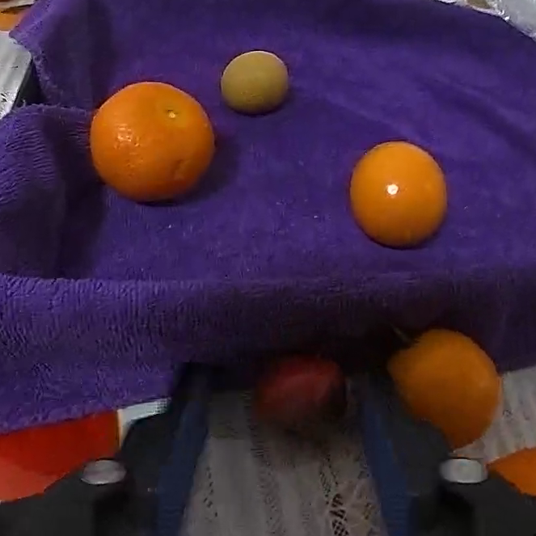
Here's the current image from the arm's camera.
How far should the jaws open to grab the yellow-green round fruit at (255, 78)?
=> roughly 1.1 in
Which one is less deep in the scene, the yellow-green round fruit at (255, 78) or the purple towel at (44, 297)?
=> the purple towel
